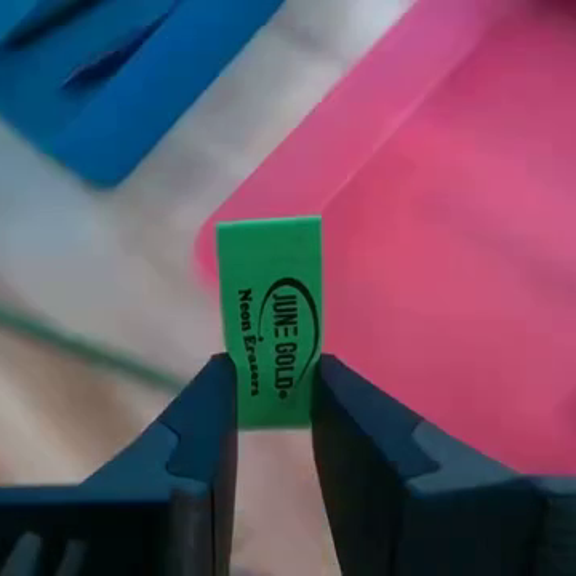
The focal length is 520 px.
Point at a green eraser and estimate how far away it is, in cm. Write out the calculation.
Location: (271, 248)
Edges: (224, 323), (320, 323)
Apparent span = 320 - 224 = 96 px
Real span ≈ 1.8 cm
Depth = focal length · real span / apparent span = 520 · 1.8 / 96 = 9.8 cm
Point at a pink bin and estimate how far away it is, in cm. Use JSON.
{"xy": [504, 162], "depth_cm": 26.8}
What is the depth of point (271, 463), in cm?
24.8
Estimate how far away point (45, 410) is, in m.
0.282
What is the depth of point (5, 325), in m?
0.304
